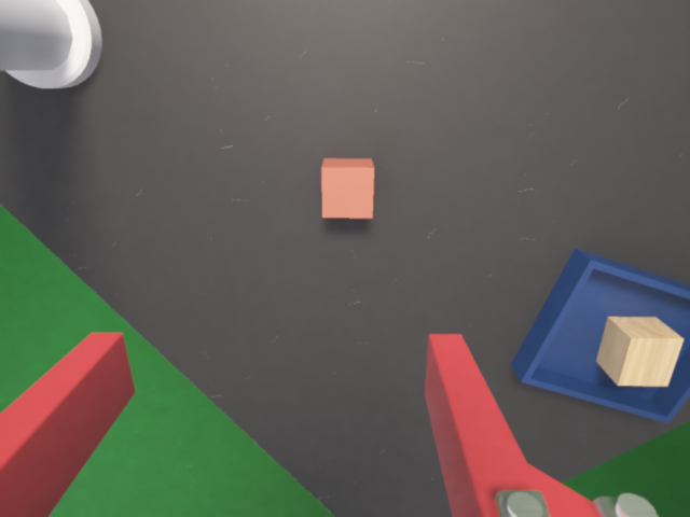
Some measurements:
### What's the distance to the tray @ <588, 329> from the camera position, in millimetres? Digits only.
480

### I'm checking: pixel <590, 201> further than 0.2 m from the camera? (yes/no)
Yes.

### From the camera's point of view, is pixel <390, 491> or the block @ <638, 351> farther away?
pixel <390, 491>

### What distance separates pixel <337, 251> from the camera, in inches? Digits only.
17.8

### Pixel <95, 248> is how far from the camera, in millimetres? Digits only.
451

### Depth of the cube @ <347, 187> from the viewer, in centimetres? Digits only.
38.2

